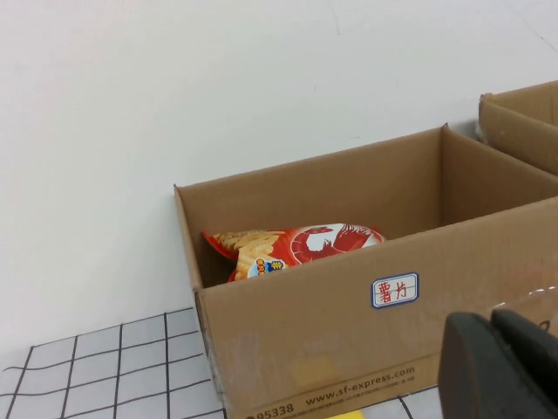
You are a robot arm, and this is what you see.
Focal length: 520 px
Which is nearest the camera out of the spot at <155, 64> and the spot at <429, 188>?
the spot at <155, 64>

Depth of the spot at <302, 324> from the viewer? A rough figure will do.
398 mm

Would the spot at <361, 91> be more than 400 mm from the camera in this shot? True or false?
true

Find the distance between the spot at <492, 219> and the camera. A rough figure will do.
406 mm

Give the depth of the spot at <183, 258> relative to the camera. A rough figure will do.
618 mm

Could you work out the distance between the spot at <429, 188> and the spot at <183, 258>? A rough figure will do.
298 mm

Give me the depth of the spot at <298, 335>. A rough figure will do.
402 mm

